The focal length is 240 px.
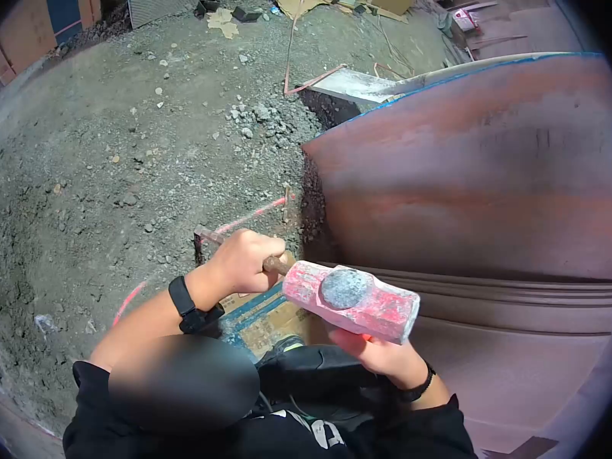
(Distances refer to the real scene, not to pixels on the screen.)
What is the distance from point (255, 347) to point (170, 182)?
1.650 feet

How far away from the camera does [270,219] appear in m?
0.61

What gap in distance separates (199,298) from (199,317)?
0.090ft

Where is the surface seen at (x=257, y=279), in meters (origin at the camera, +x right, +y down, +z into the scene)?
(-0.055, 0.056, 0.257)

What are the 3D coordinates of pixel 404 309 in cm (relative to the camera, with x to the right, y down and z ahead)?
(6.6, 5.3, 14.1)

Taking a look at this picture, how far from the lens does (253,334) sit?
0.59 m

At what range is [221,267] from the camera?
264 mm

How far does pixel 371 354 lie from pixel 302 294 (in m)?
0.10

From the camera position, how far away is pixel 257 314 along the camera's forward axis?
23.58 inches

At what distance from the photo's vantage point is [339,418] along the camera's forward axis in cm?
32.1

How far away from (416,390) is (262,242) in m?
0.28

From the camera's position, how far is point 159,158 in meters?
0.46

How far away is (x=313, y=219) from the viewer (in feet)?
2.22

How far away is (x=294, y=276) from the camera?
0.19m

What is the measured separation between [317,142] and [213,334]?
0.56 m

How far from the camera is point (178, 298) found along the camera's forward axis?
0.23m

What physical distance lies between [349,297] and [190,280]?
0.20 meters

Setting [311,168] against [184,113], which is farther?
[311,168]

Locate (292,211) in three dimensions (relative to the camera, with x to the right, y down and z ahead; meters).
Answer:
(-0.036, -0.049, 0.649)
